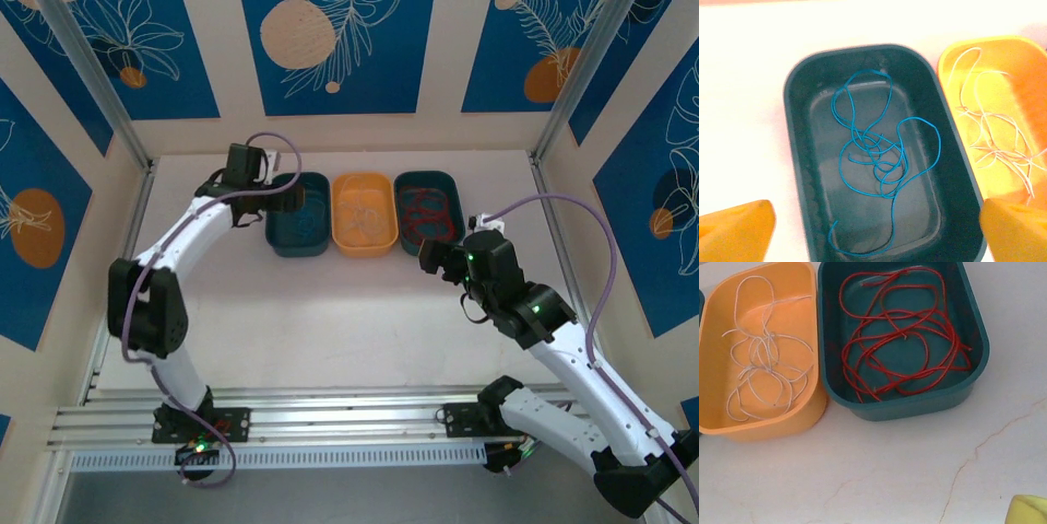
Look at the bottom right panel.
The distance between the lens and the orange tray at pixel (711, 418) is 39 cm.
The distance between the lens and the surface at (864, 493) is 34 cm.
The distance between the lens and the surface at (903, 274) is 46 cm.
The distance between the lens and the surface at (899, 516) is 33 cm.
The distance between the lens and the surface at (707, 448) is 41 cm.
The distance between the lens and the surface at (840, 509) is 34 cm.
